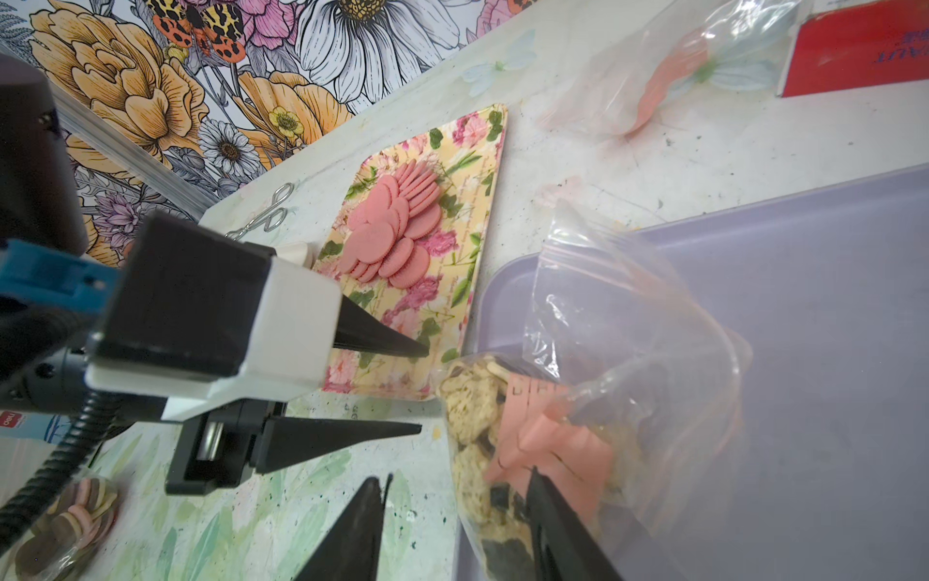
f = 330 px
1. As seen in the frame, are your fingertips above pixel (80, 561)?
Yes.
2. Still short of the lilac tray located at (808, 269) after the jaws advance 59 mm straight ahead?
Yes
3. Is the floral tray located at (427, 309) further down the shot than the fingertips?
No.
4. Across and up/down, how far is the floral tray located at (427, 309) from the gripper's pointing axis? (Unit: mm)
You'd move 26 mm to the left and 36 mm down.
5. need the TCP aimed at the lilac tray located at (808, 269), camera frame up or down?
Move up in the image.
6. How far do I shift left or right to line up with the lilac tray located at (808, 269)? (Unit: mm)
Maybe 172 mm to the right.
